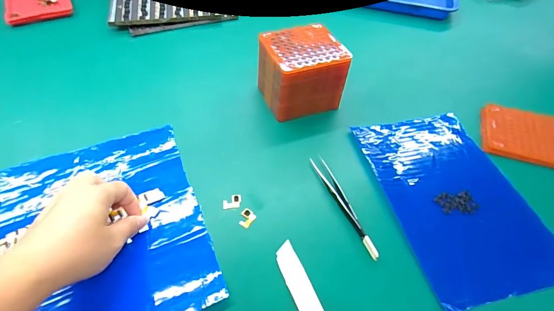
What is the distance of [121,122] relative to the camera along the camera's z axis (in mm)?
430

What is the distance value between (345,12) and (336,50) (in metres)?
0.30

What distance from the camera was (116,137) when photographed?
406 mm

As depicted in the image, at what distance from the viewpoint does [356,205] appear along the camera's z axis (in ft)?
1.12

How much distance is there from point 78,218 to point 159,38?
37.4cm

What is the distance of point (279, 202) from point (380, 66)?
0.29m

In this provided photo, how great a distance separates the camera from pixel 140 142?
1.299 ft

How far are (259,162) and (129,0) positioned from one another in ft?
1.40

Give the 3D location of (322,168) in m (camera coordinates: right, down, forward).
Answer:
(0.051, 0.015, 0.375)

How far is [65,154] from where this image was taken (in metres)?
0.39

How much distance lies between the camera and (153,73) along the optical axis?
0.49m

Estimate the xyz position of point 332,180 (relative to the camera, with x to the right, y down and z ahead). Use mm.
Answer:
(60, 27, 362)

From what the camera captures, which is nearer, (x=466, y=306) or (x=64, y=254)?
(x=64, y=254)

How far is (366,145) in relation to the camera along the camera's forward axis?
15.80 inches

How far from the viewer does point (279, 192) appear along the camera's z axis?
356 mm

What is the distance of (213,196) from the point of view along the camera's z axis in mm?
350

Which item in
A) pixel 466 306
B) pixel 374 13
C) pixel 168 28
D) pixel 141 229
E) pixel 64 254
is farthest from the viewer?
pixel 374 13

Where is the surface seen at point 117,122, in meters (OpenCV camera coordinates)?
(-0.205, -0.043, 0.433)

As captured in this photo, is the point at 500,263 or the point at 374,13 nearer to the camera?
the point at 500,263

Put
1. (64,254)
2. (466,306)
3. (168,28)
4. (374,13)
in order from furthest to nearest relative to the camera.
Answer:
1. (374,13)
2. (168,28)
3. (466,306)
4. (64,254)

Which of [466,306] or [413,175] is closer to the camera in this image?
[466,306]

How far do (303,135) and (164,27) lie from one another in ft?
1.04

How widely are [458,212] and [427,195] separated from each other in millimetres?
34
